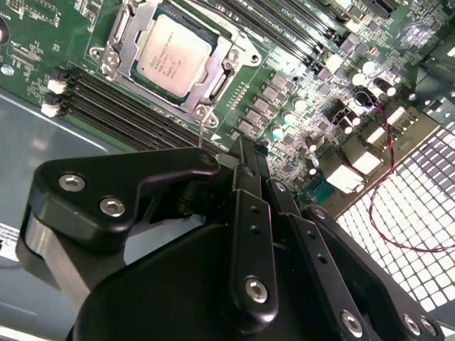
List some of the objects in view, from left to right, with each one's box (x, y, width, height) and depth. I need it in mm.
- green motherboard: [0, 0, 453, 203]; 204 mm
- metal CPU socket bracket: [89, 0, 173, 128]; 190 mm
- black cylindrical capacitor: [305, 136, 12, 16]; 214 mm
- black cylindrical capacitor: [306, 159, 11, 16]; 224 mm
- metal mesh grille: [338, 122, 117, 189]; 164 mm
- black cylindrical capacitor: [339, 119, 14, 15]; 204 mm
- black cylindrical capacitor: [346, 111, 15, 15]; 200 mm
- black cylindrical capacitor: [373, 77, 24, 20]; 194 mm
- black cylindrical capacitor: [400, 87, 17, 15]; 194 mm

